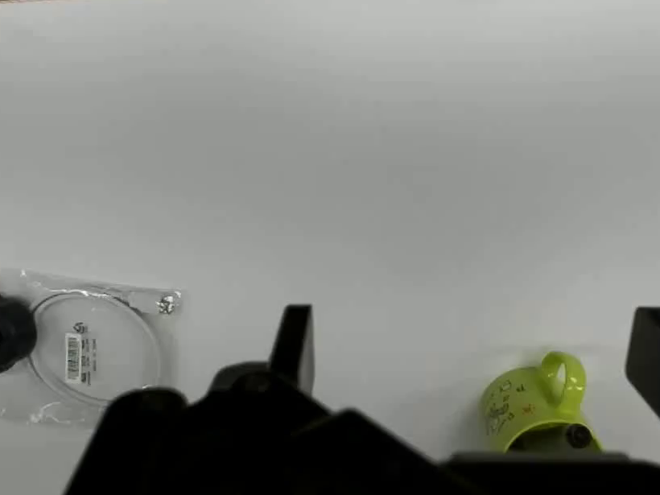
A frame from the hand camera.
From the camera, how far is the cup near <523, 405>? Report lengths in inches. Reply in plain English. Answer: The cup near <523, 405> is at a depth of 18.9in.
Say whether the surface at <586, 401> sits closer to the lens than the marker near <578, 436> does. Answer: no
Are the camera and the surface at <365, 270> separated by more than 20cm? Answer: yes
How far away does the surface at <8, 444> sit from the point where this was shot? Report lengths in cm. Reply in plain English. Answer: Relative to the camera, the surface at <8, 444> sits at a depth of 61.0cm.
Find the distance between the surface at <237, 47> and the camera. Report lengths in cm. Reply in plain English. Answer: From where the picture was taken, the surface at <237, 47> is about 48.9cm away.
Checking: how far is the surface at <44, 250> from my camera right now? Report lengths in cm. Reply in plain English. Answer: Measured from the camera, the surface at <44, 250> is 55.3cm away.
